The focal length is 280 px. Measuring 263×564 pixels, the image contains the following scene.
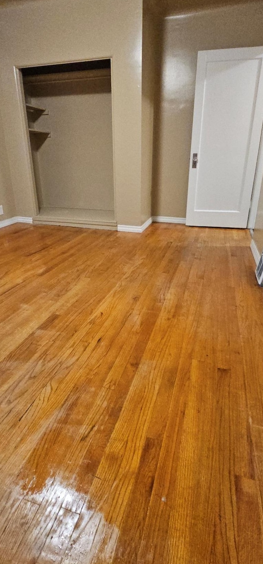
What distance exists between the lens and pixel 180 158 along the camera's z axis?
3726 millimetres

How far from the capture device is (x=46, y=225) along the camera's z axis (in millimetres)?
4029

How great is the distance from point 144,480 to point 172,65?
13.6ft

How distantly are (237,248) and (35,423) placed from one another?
8.60 feet

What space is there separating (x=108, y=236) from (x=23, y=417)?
2573 mm

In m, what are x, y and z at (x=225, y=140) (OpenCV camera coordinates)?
(1.16, -1.76, 3.40)

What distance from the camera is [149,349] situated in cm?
150

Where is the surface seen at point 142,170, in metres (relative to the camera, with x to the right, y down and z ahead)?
(0.13, -1.36, 3.34)

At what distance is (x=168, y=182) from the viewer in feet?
12.7

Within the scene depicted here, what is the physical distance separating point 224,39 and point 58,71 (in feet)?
7.17

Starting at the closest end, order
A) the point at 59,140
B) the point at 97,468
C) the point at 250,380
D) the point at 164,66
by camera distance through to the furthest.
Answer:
the point at 97,468, the point at 250,380, the point at 164,66, the point at 59,140

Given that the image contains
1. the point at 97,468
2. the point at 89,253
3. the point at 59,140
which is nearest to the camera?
the point at 97,468

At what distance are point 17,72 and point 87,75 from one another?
0.90 metres

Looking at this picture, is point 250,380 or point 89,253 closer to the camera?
point 250,380

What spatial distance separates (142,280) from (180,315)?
0.58 meters

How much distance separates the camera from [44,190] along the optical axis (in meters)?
4.64

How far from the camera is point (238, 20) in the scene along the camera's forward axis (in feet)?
9.94

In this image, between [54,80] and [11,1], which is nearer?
[11,1]

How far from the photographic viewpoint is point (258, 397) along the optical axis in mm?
1231

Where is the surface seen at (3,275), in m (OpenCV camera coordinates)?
(-1.09, -0.06, 2.39)

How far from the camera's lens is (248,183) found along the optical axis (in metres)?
3.49

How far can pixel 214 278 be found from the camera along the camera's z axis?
233 cm
